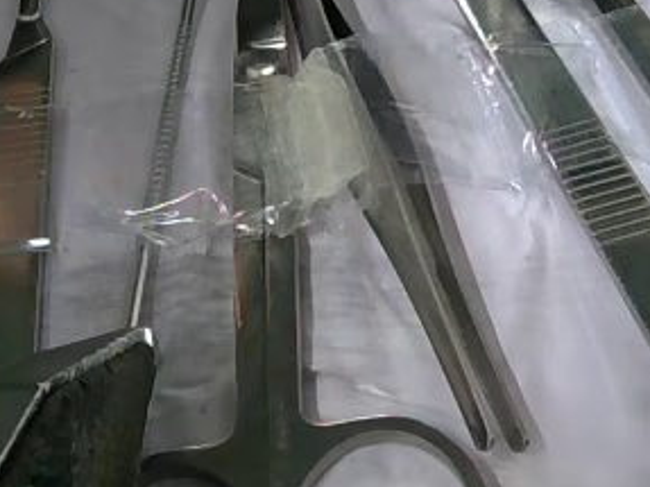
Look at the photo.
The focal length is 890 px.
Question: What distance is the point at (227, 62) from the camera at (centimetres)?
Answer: The point at (227, 62) appears at a camera distance of 13.9 centimetres.

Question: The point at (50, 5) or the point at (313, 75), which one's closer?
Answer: Of the point at (313, 75) and the point at (50, 5), the one in front from the camera's view is the point at (313, 75).

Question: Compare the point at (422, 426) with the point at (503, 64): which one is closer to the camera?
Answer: Looking at the point at (422, 426) and the point at (503, 64), the camera sits closer to the point at (422, 426).

